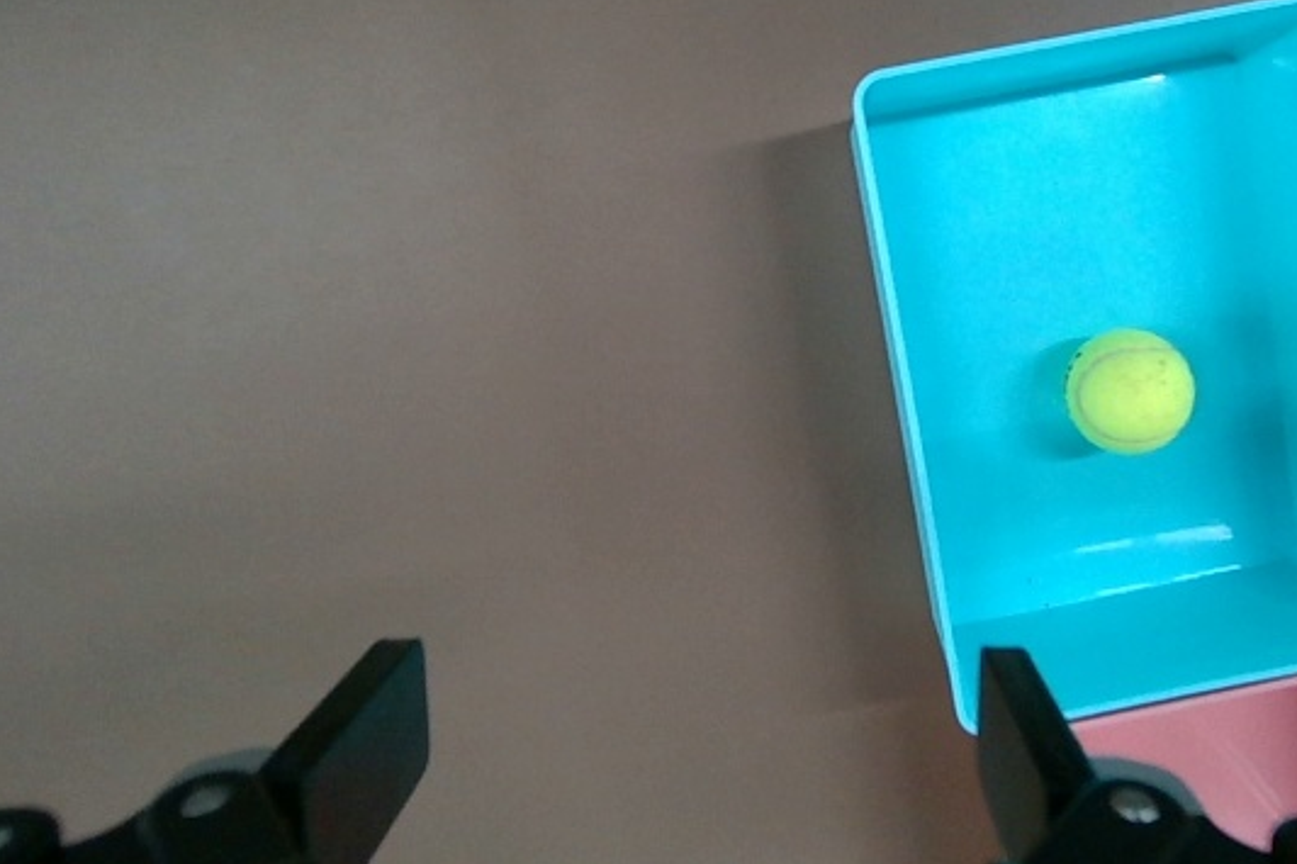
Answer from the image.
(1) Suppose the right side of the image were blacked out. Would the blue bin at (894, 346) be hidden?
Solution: yes
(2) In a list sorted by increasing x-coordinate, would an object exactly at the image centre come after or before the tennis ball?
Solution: before
